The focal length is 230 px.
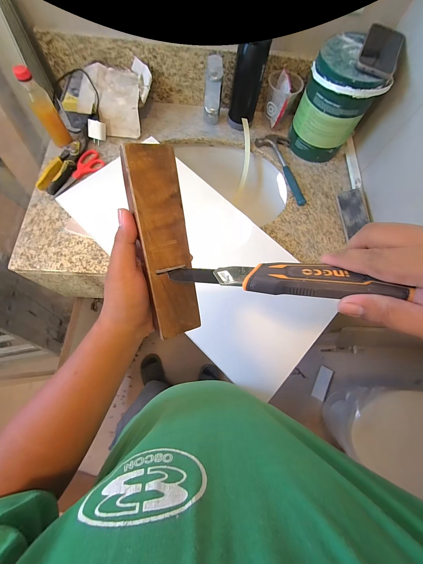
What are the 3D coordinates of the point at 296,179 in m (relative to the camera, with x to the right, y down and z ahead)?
(0.250, -0.300, 0.669)

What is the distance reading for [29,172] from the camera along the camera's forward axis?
2.585 ft

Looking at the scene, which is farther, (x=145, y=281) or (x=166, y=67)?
(x=166, y=67)

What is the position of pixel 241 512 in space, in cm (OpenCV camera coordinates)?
(2.3, 17.4, 17.2)

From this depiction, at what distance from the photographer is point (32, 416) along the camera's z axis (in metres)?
0.23

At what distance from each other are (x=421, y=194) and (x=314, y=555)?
0.62m

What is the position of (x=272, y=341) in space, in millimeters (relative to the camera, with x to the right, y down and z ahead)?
(126, 123, 473)

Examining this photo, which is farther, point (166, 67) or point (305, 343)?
point (166, 67)

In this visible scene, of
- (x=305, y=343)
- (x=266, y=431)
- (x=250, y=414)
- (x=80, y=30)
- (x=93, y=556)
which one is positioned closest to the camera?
(x=93, y=556)

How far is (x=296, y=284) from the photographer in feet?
0.64

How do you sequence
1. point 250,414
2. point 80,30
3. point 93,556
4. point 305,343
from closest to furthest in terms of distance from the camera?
point 93,556 → point 250,414 → point 305,343 → point 80,30

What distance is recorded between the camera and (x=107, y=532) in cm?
15.2

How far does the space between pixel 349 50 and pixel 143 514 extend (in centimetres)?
85.6

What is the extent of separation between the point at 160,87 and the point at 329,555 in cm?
96.2

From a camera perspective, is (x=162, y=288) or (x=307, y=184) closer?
(x=162, y=288)

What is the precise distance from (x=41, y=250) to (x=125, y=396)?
96.8 cm

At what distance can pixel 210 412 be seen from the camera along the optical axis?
288 millimetres

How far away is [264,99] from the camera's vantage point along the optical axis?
0.70 m

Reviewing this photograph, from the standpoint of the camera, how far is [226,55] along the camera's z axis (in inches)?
24.15

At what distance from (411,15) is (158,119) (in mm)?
659

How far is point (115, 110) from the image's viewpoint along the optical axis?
0.62 m

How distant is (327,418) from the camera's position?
119.8 centimetres

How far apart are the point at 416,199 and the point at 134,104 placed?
2.393 ft
